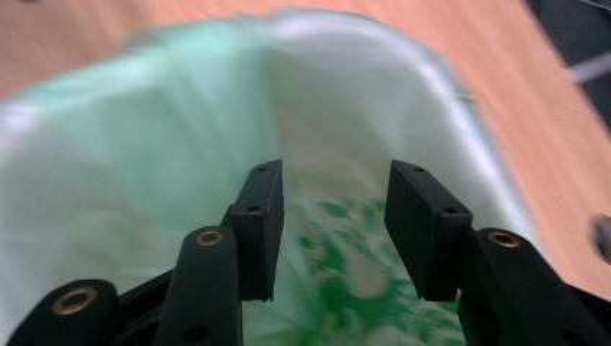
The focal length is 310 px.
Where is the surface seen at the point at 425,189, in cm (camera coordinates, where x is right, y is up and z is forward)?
(3.4, -0.4, 8.7)

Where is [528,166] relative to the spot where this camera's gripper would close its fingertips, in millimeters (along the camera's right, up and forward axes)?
(208, 15, 189)

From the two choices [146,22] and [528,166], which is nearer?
[146,22]

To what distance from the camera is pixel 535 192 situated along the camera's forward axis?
0.295 m

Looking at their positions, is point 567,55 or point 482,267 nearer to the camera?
point 482,267

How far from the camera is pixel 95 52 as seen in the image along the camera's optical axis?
0.232m

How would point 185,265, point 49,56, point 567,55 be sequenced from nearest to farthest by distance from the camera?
point 185,265 < point 49,56 < point 567,55

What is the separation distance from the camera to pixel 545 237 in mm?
285

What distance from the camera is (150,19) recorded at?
0.817 feet

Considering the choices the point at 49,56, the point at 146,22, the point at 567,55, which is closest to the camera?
the point at 49,56

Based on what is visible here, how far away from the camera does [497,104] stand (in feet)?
1.023

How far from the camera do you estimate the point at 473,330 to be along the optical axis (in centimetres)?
6.8

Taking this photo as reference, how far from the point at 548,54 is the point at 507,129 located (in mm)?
123

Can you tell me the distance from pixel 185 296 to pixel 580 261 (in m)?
0.366

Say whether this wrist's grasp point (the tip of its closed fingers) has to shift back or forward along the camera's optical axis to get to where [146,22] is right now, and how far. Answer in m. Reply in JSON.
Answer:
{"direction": "forward", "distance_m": 0.135}

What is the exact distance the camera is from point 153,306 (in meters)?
0.065

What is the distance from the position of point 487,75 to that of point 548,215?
0.487 feet

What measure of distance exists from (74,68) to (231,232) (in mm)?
233

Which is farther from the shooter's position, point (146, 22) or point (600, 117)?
point (600, 117)

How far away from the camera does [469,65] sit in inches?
12.43

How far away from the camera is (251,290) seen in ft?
0.261

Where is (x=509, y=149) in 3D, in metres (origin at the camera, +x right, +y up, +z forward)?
(0.199, 0.024, 0.301)

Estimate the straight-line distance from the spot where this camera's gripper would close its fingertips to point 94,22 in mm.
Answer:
245

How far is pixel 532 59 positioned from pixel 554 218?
6.86 inches

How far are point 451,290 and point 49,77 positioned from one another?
27.8 centimetres

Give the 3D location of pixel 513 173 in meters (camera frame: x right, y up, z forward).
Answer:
(0.199, 0.000, 0.295)

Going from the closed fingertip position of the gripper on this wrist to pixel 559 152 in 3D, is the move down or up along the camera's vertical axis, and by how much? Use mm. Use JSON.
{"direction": "up", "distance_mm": 30}
